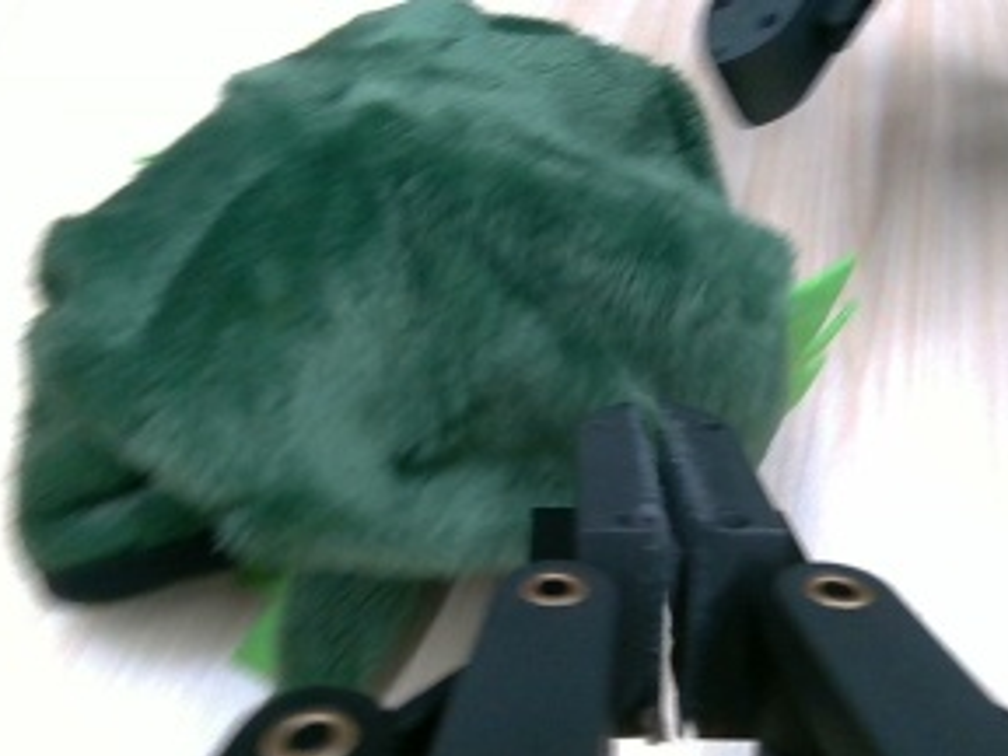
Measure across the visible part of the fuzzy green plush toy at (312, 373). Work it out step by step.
Actual size ≈ 15.5 cm
Edge pixels: (26, 543), (704, 141)
Size in the image = √((704 − 26)² + (543 − 141)²) = 788 px
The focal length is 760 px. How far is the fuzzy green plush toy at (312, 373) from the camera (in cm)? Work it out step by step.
Depth = focal length × actual size ÷ size in the image = 760 × 15.5 ÷ 788 = 14.9 cm
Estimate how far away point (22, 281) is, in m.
0.200
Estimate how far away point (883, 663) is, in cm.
6.1
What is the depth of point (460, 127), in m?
0.136
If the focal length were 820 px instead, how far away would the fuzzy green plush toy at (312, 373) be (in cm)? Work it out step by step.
Depth = focal length × actual size ÷ size in the image = 820 × 15.5 ÷ 788 = 16.1 cm
